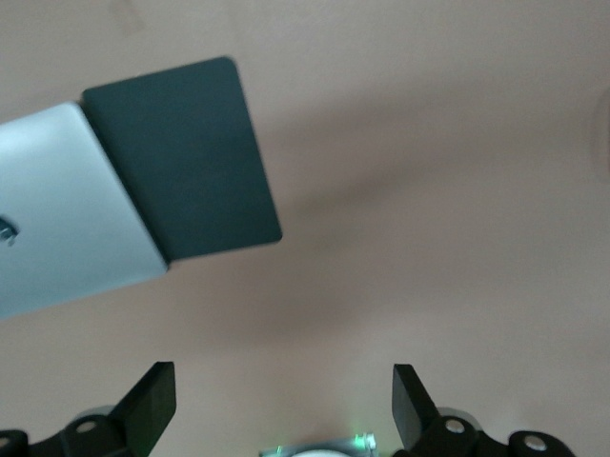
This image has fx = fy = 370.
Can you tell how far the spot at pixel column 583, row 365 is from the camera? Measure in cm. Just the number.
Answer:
53.3
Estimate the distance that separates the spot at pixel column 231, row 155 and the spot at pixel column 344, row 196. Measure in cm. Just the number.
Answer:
13.2
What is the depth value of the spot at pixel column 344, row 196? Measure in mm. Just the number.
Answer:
418
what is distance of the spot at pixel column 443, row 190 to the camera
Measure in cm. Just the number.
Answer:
41.5
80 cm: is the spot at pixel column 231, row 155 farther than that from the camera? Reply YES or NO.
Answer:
NO
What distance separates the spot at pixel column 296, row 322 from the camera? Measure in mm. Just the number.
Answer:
497
